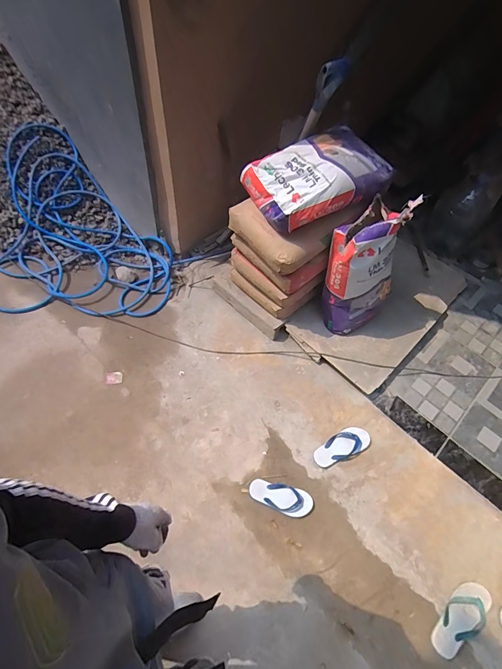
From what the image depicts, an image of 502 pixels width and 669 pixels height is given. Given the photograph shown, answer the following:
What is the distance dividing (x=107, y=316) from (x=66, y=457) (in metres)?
0.780

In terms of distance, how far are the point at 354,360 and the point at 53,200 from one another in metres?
2.105

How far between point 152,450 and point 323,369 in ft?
2.883

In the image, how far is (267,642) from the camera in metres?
1.185

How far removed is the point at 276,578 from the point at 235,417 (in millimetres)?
640

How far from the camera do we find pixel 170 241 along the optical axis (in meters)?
2.156

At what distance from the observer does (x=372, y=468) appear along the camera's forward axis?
4.906 feet

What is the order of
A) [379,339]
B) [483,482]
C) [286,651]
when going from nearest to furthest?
[286,651] < [483,482] < [379,339]

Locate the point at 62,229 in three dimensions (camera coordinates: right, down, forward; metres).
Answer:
(-1.211, -0.677, 2.226)

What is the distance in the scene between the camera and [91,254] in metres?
2.244

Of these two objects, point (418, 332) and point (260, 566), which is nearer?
point (260, 566)

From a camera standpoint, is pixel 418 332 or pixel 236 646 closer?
pixel 236 646

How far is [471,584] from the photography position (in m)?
1.268

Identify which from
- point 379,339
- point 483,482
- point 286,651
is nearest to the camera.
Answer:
point 286,651

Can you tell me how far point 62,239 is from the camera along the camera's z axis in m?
2.245

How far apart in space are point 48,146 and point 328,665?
121.05 inches

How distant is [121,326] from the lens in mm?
1930

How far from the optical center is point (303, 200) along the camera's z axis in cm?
132.4

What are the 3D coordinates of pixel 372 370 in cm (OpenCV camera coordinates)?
(58.5, 17.4, 167.2)

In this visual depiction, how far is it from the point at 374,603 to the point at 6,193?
9.481 ft

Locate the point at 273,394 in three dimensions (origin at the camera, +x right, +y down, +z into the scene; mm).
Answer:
(108, 292, 1689)

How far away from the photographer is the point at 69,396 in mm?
1646

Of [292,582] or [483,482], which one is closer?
[292,582]
